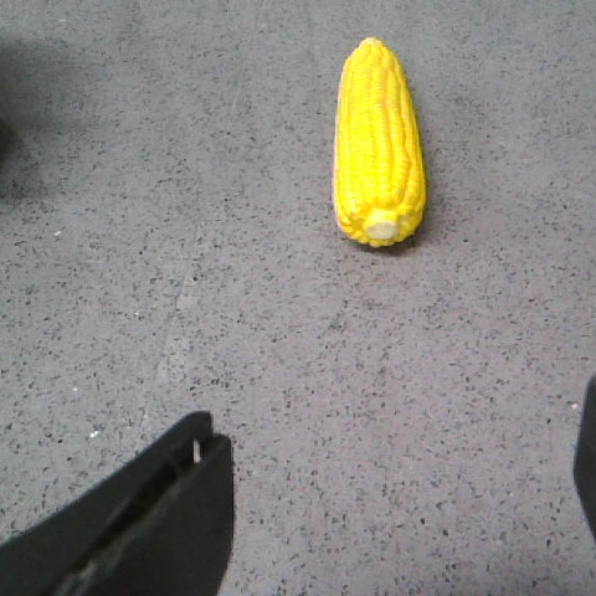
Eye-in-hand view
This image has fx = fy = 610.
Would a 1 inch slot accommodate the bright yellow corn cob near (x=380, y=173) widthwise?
no
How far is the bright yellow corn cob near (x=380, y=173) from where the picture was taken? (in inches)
12.7 inches
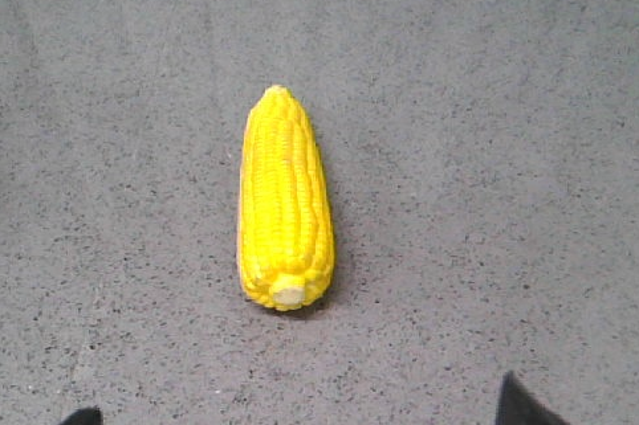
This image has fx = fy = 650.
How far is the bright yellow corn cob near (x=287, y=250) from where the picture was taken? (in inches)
12.8 inches
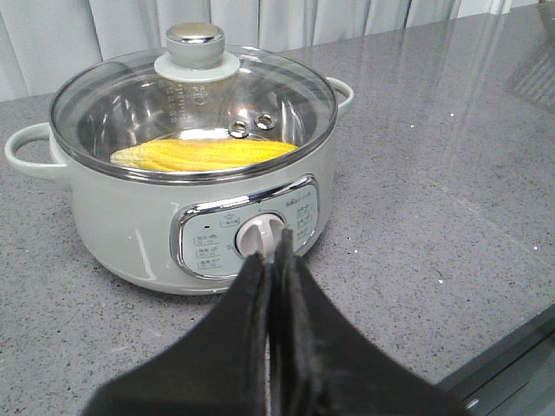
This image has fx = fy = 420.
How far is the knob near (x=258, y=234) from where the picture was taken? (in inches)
11.9 inches
